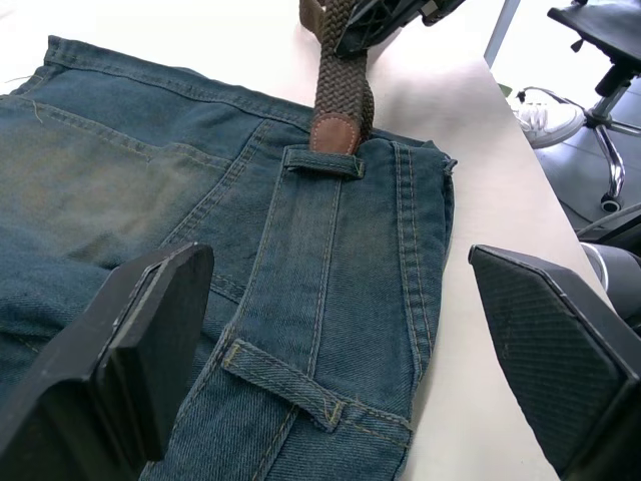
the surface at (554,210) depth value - 11.6 in
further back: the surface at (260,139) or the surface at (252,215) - the surface at (260,139)
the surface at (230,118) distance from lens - 11.7 in
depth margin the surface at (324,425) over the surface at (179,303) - 3.4 in
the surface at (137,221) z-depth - 9.0 in
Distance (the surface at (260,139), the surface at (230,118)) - 1.3 in
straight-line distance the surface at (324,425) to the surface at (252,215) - 5.1 in
